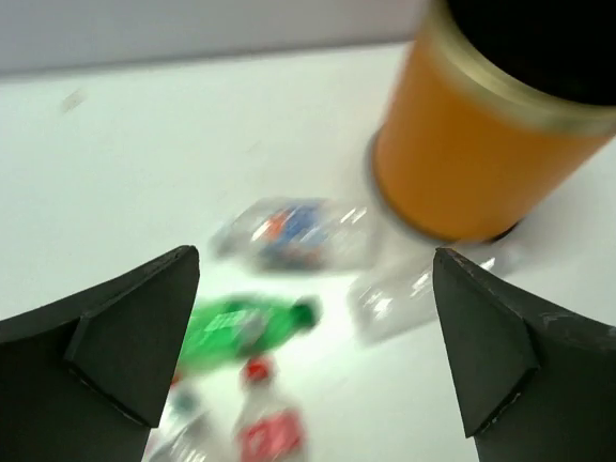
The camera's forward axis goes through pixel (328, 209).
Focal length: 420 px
Relative to the gripper's fingertips, what are the x, y and z of the green bottle? Camera axes x forward, y left, z up; units m. (0.263, 0.094, -0.101)
Express the red label's location in a fingertip-centered frame whose axes match the camera (x forward, y left, z up). Units: m. (0.231, 0.042, -0.190)
